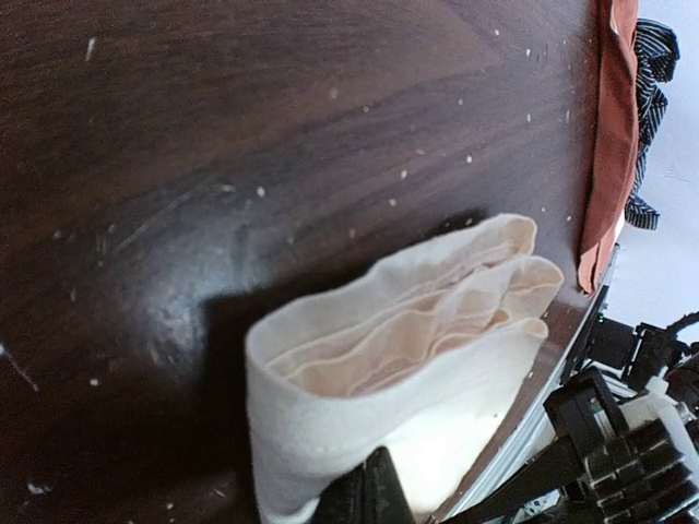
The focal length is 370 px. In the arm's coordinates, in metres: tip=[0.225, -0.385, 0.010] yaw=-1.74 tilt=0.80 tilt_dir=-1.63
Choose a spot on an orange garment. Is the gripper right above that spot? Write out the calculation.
Orange garment: pixel (617, 114)
Where the gripper would land: (348, 449)
Error right in the picture ≈ 0.243 m
Error up in the picture ≈ 0.116 m
Picture right, in the arm's axes = (cos(yaw), sin(yaw)) = (cos(-1.74), sin(-1.74)) = (-0.168, -0.986)
Picture up, in the arm's axes = (-sin(yaw), cos(yaw)) = (0.986, -0.168)
Move = error right × picture right + error up × picture up = 0.243 × (-0.168, -0.986) + 0.116 × (0.986, -0.168) = (0.074, -0.259) m
Target = tip + move = (0.225, -0.385) + (0.074, -0.259) = (0.299, -0.644) m
Length of the move = √(0.074² + (-0.259)²) = 0.269 m
Lined up (within 0.02 m)? 0.269 ≥ 0.02, so no
